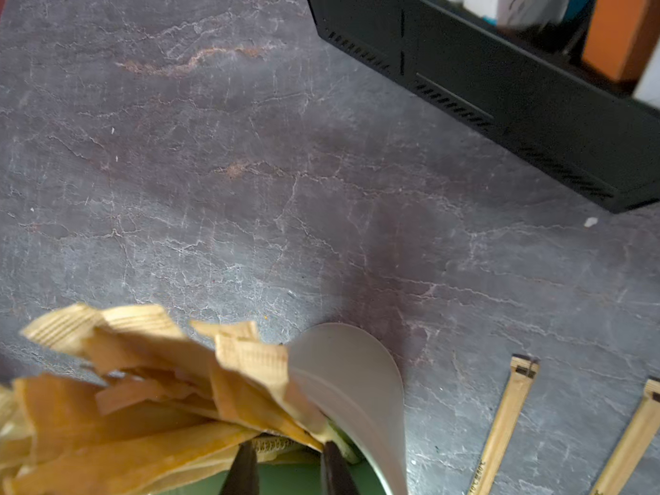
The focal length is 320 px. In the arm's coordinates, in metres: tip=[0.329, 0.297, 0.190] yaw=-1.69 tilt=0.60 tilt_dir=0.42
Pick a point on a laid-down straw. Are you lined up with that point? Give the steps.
Laid-down straw: at (525, 368)
Spot straight below the gripper: (366, 357)
Gap right in the picture ≈ 0.109 m
Gap up in the picture ≈ -0.001 m
Picture right, in the arm's axes = (cos(yaw), sin(yaw)) = (cos(-1.69), sin(-1.69)) = (-0.119, -0.993)
Picture up, in the arm's axes = (-sin(yaw), cos(yaw)) = (0.993, -0.119)
Move = gap right × picture right + gap up × picture up = 0.109 × (-0.119, -0.993) + (-0.001) × (0.993, -0.119) = (-0.014, -0.108) m
New position = tip + move = (0.329, 0.297) + (-0.014, -0.108) = (0.315, 0.189) m
Length of the move = √((-0.014)² + (-0.108)²) = 0.109 m
Lined up (within 0.02 m)? 0.109 ≥ 0.02, so no
